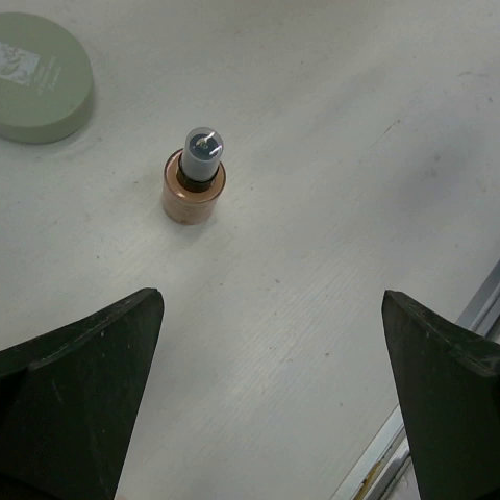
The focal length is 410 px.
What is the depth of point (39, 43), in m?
0.252
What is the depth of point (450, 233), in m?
0.359
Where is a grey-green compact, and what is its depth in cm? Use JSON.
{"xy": [25, 70], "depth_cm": 24.7}
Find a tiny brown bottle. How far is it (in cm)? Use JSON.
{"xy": [194, 174], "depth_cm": 22.2}
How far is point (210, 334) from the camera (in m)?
0.281
